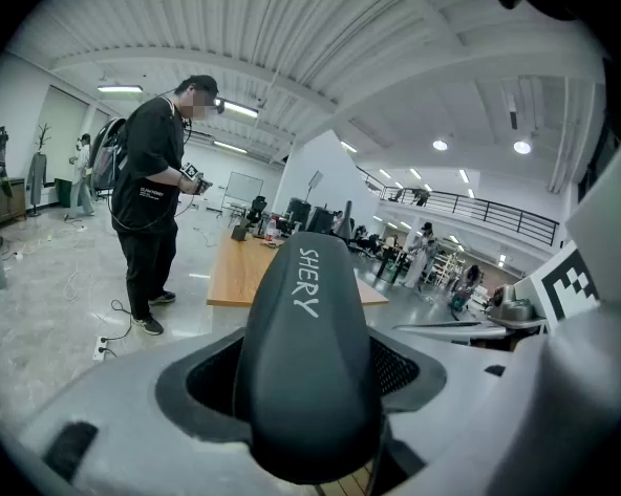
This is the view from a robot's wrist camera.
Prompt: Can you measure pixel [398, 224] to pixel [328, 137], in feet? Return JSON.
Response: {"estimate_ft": 13.4}

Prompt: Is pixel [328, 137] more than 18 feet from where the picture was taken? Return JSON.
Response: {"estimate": false}

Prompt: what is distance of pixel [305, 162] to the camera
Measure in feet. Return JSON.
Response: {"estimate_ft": 12.6}

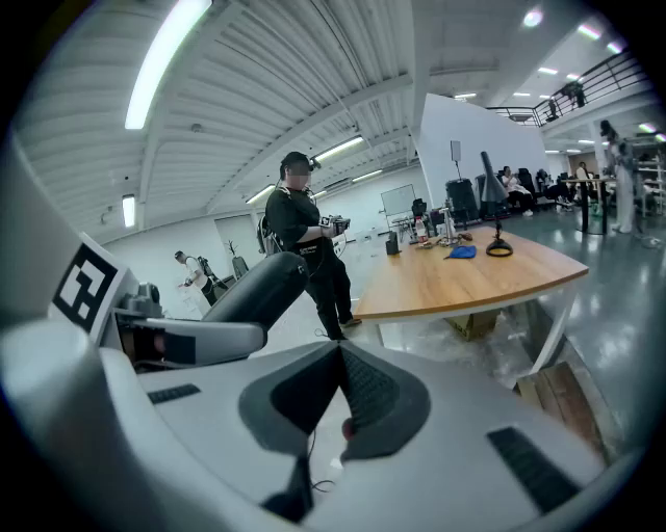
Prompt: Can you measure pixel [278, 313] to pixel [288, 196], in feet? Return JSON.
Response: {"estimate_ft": 3.2}

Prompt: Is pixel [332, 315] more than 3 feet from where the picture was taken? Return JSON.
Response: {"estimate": true}

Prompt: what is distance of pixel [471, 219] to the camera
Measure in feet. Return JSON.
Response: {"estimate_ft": 8.6}

